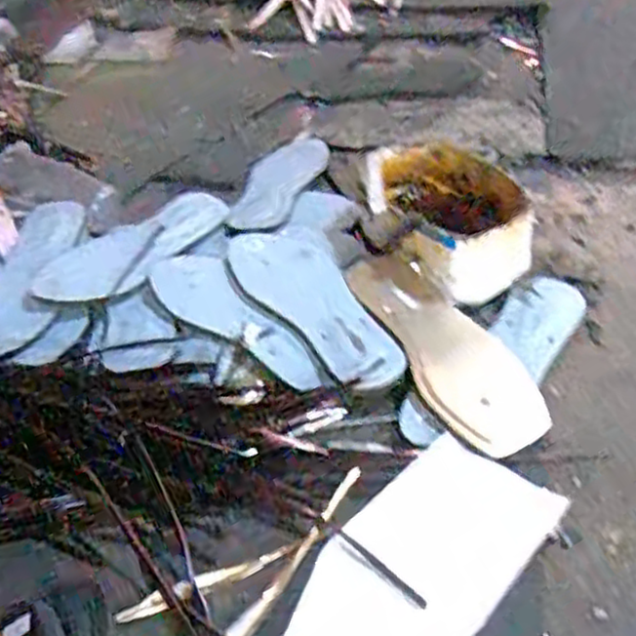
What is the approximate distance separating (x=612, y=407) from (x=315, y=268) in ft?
1.039

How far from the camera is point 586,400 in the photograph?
2.154 ft

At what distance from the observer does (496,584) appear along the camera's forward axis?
53.1cm

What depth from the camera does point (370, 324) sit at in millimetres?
718

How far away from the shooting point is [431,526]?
0.576 metres

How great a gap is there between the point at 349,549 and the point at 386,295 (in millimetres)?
287

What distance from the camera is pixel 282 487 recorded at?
646mm

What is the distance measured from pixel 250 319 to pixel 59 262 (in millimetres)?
228

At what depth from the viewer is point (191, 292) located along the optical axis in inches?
30.51

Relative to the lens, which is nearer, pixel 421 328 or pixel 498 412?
pixel 498 412

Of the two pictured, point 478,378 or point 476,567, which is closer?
point 476,567

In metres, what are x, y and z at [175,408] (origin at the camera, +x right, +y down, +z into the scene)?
(-0.131, 0.082, 0.682)

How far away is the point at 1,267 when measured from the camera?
0.812 metres

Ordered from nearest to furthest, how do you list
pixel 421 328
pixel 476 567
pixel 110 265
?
pixel 476 567 → pixel 421 328 → pixel 110 265

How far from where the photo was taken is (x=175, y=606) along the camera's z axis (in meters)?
0.549

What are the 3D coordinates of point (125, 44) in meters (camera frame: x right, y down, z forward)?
(-0.339, -0.481, 1.303)

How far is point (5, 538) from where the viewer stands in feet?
1.816

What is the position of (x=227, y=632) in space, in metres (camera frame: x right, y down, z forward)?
(-0.064, 0.224, 0.533)

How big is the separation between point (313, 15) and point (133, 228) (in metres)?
0.617

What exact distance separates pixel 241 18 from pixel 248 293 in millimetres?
727

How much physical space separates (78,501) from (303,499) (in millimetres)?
183

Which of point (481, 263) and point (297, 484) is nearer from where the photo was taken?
point (297, 484)

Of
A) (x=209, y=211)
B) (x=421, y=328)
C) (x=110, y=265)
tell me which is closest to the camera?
(x=421, y=328)
